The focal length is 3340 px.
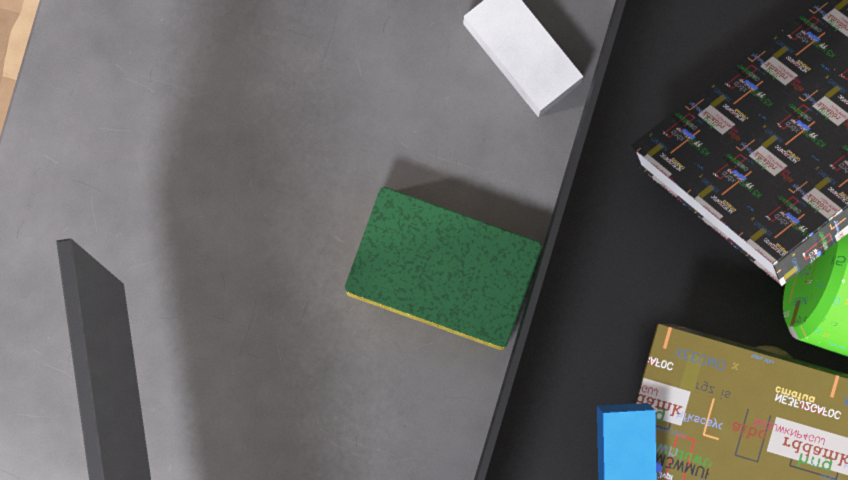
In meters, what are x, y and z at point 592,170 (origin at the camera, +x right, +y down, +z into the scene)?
(0.112, -0.046, 2.211)

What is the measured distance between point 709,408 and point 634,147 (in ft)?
0.572

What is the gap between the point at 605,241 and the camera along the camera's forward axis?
2207 millimetres

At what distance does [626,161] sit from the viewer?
7.257ft

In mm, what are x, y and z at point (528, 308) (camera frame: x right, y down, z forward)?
(64, 42, 2036)

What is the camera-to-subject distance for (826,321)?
6.772 feet

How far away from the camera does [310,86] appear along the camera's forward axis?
221.9cm

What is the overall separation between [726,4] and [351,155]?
26.9cm

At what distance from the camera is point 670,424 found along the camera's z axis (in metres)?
2.108

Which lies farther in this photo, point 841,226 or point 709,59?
point 709,59

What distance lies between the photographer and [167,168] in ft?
7.264

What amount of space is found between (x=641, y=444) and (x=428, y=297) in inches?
7.18

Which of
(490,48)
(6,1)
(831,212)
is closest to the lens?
(831,212)

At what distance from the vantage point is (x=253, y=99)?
87.33 inches

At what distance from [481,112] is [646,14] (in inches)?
5.03

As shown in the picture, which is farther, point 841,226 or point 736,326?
point 736,326

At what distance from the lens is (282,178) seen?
2214 mm
